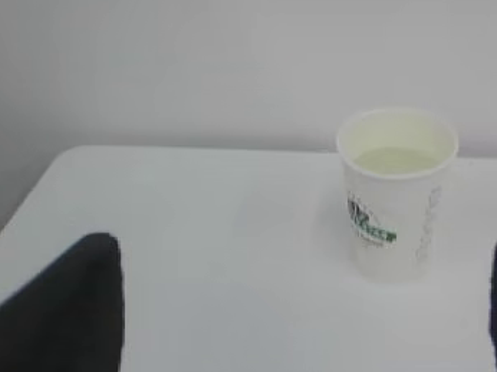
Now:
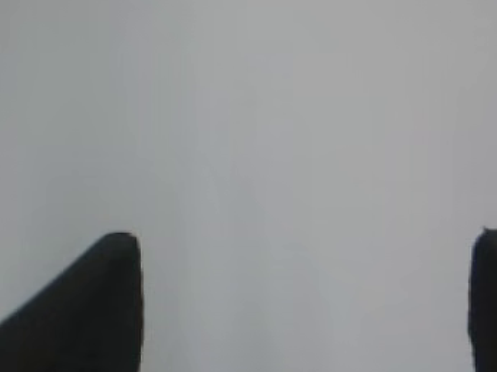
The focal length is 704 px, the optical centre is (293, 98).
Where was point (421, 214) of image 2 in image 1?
out of view
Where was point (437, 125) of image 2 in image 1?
out of view
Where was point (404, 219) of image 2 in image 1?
out of view
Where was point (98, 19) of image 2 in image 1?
[272, 333]
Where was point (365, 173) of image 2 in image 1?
out of view
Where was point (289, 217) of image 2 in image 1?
out of view
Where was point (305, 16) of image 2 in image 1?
[480, 362]
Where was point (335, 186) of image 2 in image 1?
out of view
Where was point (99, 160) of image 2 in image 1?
out of view
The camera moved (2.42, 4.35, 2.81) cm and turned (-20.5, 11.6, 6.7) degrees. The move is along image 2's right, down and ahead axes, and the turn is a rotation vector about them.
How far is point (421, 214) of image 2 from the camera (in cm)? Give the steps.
Match in image 1: out of view, so can't triangulate
Estimated depth ≈ 39.4 cm
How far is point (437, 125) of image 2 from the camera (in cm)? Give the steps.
Match in image 1: out of view, so can't triangulate
Estimated depth ≈ 43.2 cm
